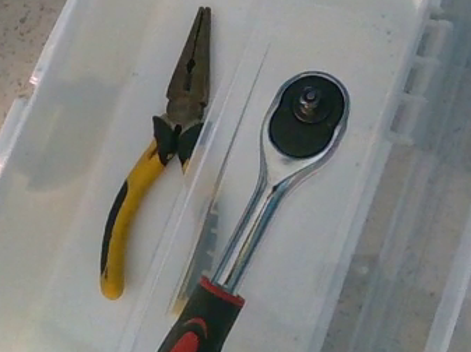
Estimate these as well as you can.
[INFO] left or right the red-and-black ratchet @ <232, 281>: right
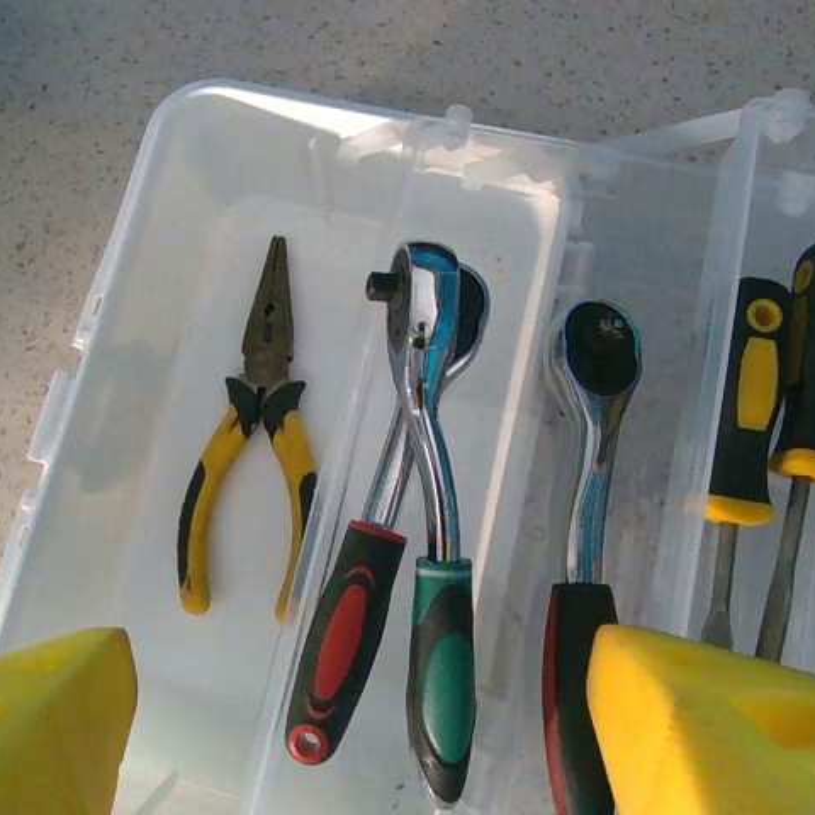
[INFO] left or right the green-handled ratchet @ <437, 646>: right
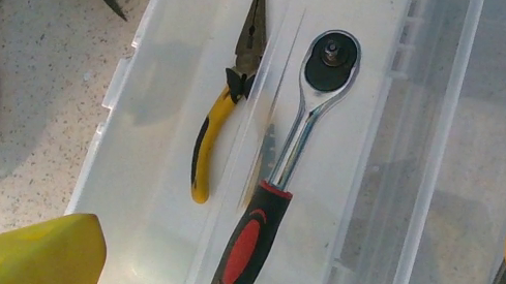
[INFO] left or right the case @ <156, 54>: left
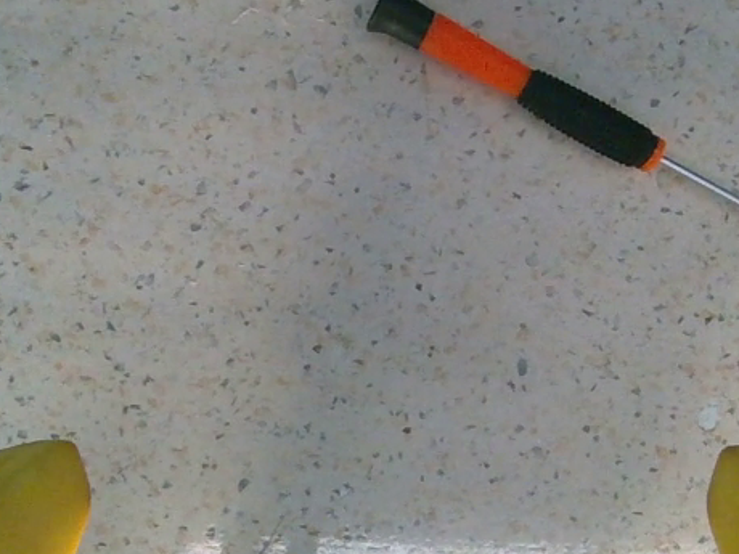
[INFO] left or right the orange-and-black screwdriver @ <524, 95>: right
